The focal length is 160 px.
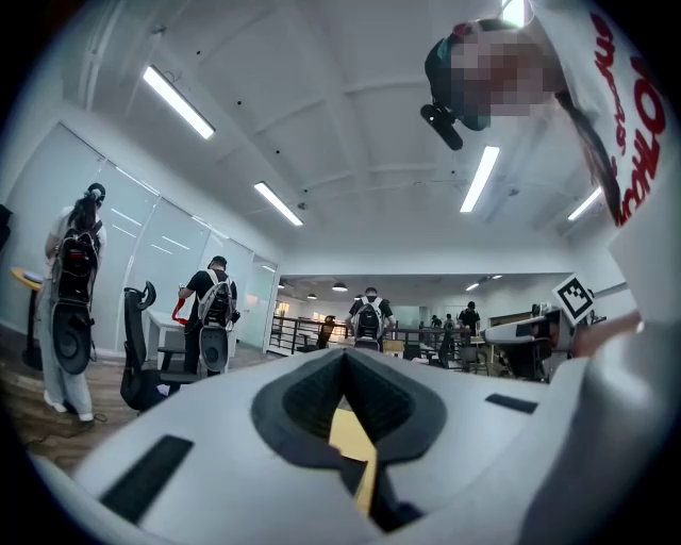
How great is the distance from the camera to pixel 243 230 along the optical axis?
3.090 meters

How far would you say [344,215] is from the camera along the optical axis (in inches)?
155.73

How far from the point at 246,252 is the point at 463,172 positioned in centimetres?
461.8

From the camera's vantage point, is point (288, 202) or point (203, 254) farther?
point (288, 202)

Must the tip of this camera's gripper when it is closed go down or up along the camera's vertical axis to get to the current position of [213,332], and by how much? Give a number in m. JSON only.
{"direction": "down", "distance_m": 0.529}

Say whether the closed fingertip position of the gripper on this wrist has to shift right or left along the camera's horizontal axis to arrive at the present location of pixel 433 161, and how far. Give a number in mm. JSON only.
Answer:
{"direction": "right", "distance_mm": 1614}

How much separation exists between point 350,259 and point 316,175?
77.07 inches

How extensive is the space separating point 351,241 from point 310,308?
9.890ft

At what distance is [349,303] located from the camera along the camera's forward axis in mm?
5291

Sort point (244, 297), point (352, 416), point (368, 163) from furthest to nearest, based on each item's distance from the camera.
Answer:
point (244, 297)
point (368, 163)
point (352, 416)

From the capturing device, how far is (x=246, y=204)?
310.6cm

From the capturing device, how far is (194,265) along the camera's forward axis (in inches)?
83.79

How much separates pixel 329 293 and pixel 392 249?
2901mm

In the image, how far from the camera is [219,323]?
134.6cm

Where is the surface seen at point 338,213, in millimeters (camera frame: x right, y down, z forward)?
(-51, -1471, 3881)

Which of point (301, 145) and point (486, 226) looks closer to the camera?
point (301, 145)

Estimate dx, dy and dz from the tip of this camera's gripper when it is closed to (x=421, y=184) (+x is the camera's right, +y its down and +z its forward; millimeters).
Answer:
(1171, -1330, 1920)

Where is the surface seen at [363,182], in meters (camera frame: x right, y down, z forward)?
(0.451, -1.805, 2.973)

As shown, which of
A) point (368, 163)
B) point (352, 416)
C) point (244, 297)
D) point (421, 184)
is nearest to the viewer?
point (352, 416)

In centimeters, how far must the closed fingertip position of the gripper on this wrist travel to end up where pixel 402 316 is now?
549.1

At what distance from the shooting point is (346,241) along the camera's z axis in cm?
392.3

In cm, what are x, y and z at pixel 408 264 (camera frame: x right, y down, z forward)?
(142.8, -16.2, 326.9)

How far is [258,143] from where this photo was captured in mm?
2045

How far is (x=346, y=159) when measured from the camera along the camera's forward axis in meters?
2.504

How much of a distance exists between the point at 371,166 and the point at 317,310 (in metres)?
4.637

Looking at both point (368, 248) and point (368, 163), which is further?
point (368, 248)

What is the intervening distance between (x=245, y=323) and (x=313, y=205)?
11.035ft
